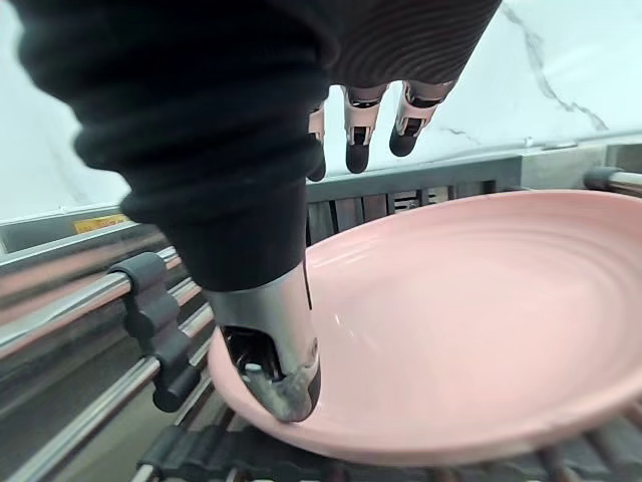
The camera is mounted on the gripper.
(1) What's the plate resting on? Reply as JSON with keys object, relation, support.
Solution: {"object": "plate", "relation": "on", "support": "rack of metal bars"}
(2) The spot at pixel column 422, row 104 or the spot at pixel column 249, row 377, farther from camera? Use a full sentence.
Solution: Given the spot at pixel column 422, row 104 and the spot at pixel column 249, row 377, the farther one from the lens is the spot at pixel column 422, row 104.
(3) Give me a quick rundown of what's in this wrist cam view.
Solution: A robot hand with a black ribbed thumb and metal-tipped fingers is reaching in from the top, right at the rim of a pink plate. The plate sits on a rack of shiny metal bars with dark plastic clips. Behind it is a white marbled surface with grey veins.
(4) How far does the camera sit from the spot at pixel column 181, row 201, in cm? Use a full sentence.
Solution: The depth of the spot at pixel column 181, row 201 is 4cm.
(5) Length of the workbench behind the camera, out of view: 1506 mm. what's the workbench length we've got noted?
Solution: The workbench length is noted as 1506 mm.
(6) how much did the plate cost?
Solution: Can't tell the plate's price from a photo.
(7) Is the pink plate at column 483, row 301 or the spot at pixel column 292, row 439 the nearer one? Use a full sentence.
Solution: Checking the pink plate at column 483, row 301 against the spot at pixel column 292, row 439, the one with less depth is the spot at pixel column 292, row 439.
